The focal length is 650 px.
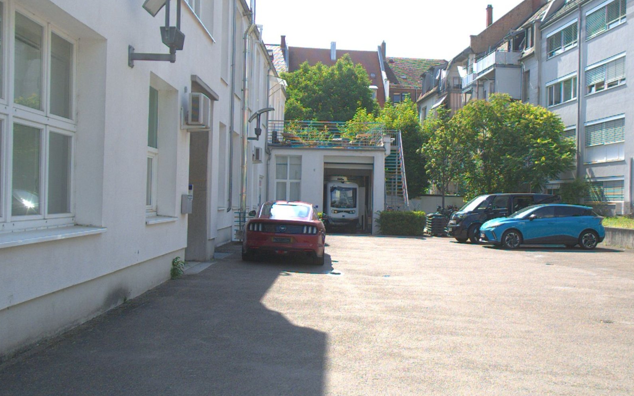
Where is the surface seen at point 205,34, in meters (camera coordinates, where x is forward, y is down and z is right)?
(13.29, -3.20, -2.28)

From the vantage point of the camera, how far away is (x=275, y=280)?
11.8m

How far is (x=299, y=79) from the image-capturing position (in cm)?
6583

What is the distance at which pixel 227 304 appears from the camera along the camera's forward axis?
8.97 meters

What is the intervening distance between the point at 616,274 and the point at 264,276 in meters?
7.71

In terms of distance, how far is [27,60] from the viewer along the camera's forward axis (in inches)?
277

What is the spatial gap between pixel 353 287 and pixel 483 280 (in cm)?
287

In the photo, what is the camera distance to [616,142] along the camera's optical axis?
33667 millimetres

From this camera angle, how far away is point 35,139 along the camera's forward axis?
7.36 meters

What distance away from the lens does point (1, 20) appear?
6.33 m

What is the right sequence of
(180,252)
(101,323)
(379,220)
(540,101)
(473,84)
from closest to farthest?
1. (101,323)
2. (180,252)
3. (379,220)
4. (540,101)
5. (473,84)

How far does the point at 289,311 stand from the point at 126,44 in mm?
3884

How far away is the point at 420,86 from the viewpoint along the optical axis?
7495cm

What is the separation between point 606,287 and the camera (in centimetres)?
1171

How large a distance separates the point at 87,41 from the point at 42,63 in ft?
1.79

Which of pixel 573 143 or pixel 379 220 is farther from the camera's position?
pixel 573 143

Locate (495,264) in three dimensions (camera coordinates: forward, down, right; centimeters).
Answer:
(1582, 158, 441)

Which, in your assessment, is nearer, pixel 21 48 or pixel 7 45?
pixel 7 45

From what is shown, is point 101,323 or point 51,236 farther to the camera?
point 101,323

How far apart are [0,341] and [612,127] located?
34.3m

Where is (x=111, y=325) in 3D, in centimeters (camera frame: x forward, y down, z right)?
(734, 135, -229)

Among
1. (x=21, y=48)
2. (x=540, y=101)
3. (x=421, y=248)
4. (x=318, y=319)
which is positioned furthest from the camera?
(x=540, y=101)

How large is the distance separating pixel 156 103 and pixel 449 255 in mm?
10318
